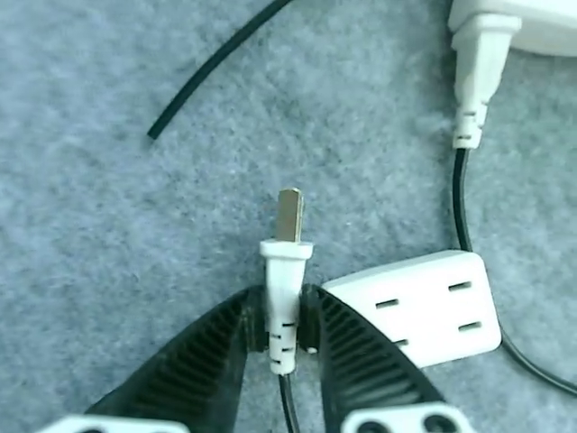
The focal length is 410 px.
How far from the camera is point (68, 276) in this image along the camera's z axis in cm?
13.1

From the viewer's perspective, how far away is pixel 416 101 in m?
0.138

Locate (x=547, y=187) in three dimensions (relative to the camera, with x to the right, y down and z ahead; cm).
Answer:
(8.6, -1.0, 14.2)

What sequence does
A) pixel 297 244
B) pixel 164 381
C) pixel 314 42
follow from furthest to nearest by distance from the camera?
pixel 314 42
pixel 297 244
pixel 164 381

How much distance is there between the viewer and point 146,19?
13.1 cm

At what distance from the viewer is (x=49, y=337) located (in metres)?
0.130

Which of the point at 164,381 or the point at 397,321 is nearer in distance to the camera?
the point at 164,381

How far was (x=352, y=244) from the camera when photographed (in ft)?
0.449

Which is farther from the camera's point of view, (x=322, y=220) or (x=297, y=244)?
(x=322, y=220)

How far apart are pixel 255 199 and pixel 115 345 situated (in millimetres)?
65

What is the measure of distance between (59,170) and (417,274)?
116mm

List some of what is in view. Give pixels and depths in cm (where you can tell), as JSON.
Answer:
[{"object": "seated plug", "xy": [475, 64], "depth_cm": 12.2}, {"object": "socket block", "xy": [416, 307], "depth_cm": 11.8}, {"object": "black cord", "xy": [462, 203]}]

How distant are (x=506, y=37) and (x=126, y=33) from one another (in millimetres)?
116

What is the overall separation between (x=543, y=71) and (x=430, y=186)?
0.057m

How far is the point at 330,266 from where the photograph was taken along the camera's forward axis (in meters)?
0.136

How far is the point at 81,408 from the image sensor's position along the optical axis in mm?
131

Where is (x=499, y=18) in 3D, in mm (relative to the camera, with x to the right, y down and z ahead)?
(57, -56, 115)

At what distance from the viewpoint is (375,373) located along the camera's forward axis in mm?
87
